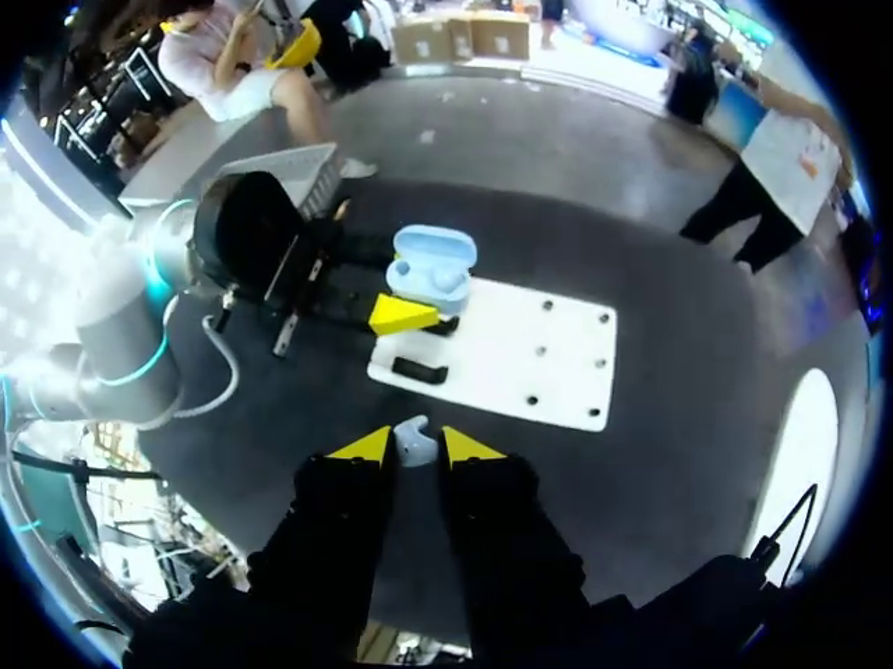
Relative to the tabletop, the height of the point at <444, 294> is 18.9cm.
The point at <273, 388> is 0.0cm above the tabletop.
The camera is 34.0cm above the tabletop.
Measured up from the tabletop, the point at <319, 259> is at 18.0cm.
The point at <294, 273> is 18.9cm above the tabletop.
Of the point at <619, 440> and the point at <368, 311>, the point at <368, 311> is higher.
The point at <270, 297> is 19.4cm above the tabletop.
